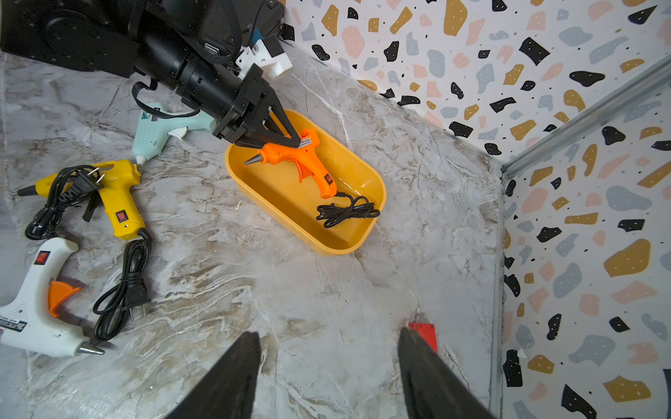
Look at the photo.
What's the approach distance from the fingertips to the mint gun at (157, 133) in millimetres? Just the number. 319
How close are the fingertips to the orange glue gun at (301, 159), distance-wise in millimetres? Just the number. 292
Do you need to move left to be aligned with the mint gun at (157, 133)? yes
